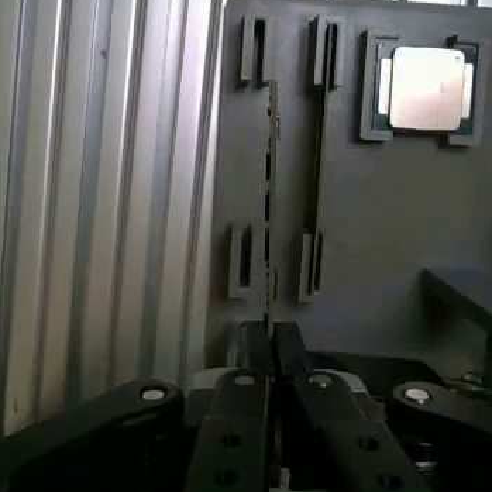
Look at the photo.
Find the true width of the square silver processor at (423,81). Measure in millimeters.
Approx. 49 millimeters
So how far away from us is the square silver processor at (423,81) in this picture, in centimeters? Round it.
Approx. 28 centimeters
